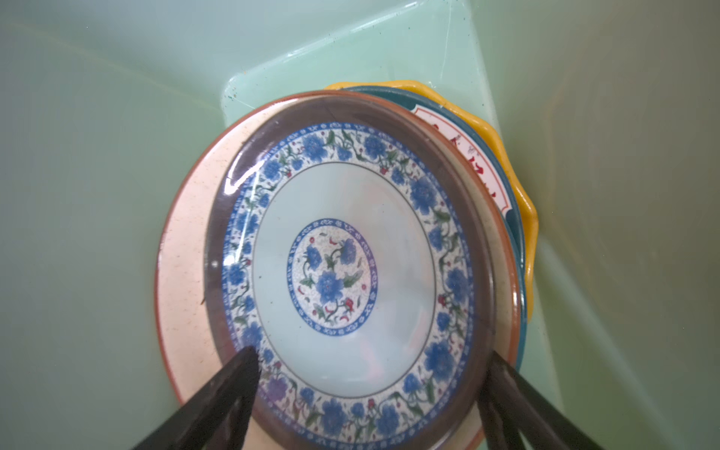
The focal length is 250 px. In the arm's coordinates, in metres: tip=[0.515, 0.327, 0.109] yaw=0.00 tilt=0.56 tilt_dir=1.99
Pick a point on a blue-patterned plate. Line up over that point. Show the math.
Blue-patterned plate: at (348, 282)
Spot straight below the gripper: (377, 324)
Offset right in the image: about -0.016 m
Offset up in the image: about 0.019 m
Image right, in the arm's axes = (cos(yaw), sin(yaw)) = (cos(0.00), sin(0.00)) = (1.000, 0.000)
Image up, in the arm's axes = (-sin(yaw), cos(yaw)) = (0.000, 1.000)
Move = offset right * image right + offset up * image up = -0.016 * (1.000, 0.000) + 0.019 * (0.000, 1.000) = (-0.016, 0.019) m
Target = tip + move = (0.515, 0.327) + (-0.016, 0.019) = (0.499, 0.346) m
Distance to move = sqrt((-0.016)^2 + 0.019^2) = 0.025 m
Lined up before the move (within 0.02 m)? 0.025 >= 0.02, so no
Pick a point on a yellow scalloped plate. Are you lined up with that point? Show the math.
Yellow scalloped plate: at (528, 213)
Spot straight below the gripper: (377, 324)
Offset right in the image: about 0.077 m
Offset up in the image: about 0.053 m
Image right, in the arm's axes = (cos(yaw), sin(yaw)) = (cos(0.00), sin(0.00)) = (1.000, 0.000)
Image up, in the arm's axes = (-sin(yaw), cos(yaw)) = (0.000, 1.000)
Move = offset right * image right + offset up * image up = 0.077 * (1.000, 0.000) + 0.053 * (0.000, 1.000) = (0.077, 0.053) m
Target = tip + move = (0.515, 0.327) + (0.077, 0.053) = (0.592, 0.380) m
Distance to move = sqrt(0.077^2 + 0.053^2) = 0.093 m
Lined up (within 0.02 m)? 0.093 >= 0.02, so no
